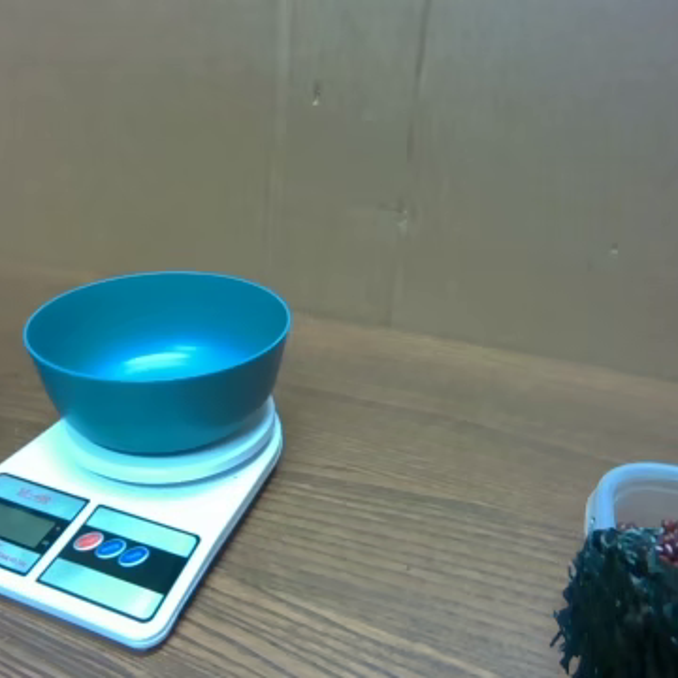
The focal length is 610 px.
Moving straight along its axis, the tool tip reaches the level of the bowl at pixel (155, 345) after 355 millimeters.
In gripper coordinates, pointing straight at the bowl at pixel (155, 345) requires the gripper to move down.
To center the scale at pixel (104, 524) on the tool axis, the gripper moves 100 millimeters left and 166 millimeters down.
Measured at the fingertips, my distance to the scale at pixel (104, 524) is 274 millimeters.
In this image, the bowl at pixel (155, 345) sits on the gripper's left.
